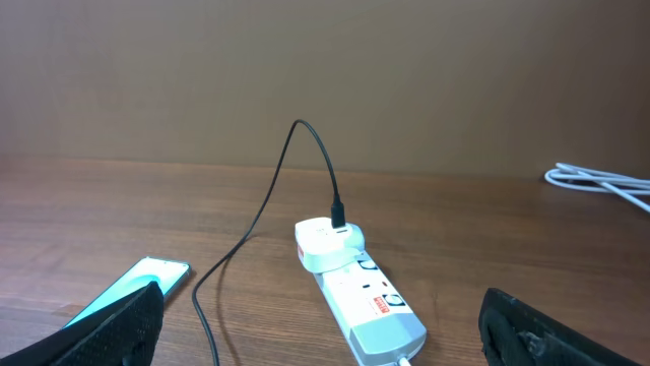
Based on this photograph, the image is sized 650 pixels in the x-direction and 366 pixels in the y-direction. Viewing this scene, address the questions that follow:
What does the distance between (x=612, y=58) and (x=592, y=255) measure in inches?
12.77

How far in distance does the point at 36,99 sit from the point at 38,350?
0.84 metres

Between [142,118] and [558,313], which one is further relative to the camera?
[142,118]

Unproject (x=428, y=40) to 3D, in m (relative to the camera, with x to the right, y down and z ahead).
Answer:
(0.172, -0.230, 0.532)

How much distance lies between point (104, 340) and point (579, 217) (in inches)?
23.42

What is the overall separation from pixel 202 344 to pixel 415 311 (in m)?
0.20

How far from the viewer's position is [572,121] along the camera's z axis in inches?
21.89

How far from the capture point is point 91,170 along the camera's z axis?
2.165ft

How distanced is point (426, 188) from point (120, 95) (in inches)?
24.00

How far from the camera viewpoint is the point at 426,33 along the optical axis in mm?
528

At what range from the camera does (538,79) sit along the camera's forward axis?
1.755 ft

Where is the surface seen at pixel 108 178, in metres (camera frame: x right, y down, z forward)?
(-0.407, -0.007, 0.623)

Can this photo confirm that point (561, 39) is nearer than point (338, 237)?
No

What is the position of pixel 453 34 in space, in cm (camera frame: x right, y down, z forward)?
(21.0, -23.6, 52.3)

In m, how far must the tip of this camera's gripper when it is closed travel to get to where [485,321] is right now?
0.05

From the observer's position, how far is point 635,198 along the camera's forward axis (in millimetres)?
500

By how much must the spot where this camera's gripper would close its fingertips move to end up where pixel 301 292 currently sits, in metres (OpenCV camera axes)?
(-0.022, 0.083, 0.258)

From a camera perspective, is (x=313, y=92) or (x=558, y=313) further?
(x=313, y=92)

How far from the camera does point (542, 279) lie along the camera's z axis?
36.6 cm

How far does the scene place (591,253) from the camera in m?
0.41

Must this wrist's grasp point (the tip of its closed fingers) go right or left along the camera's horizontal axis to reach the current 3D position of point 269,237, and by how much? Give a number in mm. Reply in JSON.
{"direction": "left", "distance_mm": 70}

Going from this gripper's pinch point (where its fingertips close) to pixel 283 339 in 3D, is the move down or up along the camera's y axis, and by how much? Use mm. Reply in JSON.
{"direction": "down", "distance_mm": 109}

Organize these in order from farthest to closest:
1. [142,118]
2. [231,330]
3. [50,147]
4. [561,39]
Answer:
[50,147] → [142,118] → [561,39] → [231,330]

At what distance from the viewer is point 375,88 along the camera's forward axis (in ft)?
1.89

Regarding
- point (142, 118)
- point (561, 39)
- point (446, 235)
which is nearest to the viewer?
point (446, 235)

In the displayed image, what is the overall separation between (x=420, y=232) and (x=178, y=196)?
0.39m

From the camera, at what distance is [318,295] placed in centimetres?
34.9
